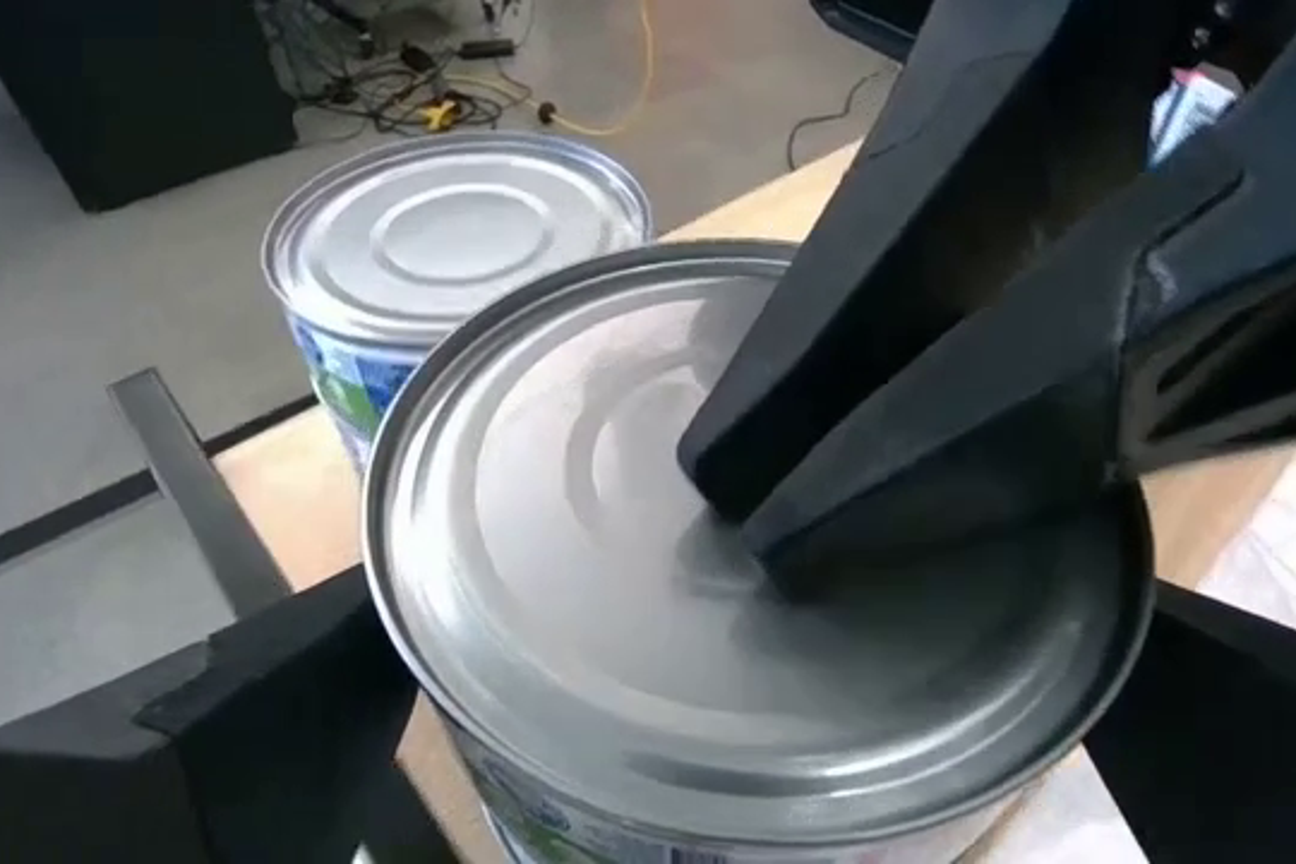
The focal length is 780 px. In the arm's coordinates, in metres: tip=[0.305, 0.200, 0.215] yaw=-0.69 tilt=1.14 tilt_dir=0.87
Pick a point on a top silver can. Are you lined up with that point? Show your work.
Top silver can: at (728, 603)
Going straight down, the gripper lands at: (737, 575)
Error right in the picture ≈ -0.004 m
Error up in the picture ≈ -0.022 m
Picture right, in the arm's axes = (cos(yaw), sin(yaw)) = (cos(-0.69), sin(-0.69)) = (0.771, -0.637)
Picture up, in the arm's axes = (-sin(yaw), cos(yaw)) = (0.637, 0.771)
Move = error right × picture right + error up × picture up = -0.004 × (0.771, -0.637) + (-0.022) × (0.637, 0.771) = (-0.017, -0.014) m
Target = tip + move = (0.305, 0.200) + (-0.017, -0.014) = (0.288, 0.186) m
Distance to move = √((-0.017)² + (-0.014)²) = 0.022 m
Lined up (within 0.02 m)? 0.022 ≥ 0.02, so no
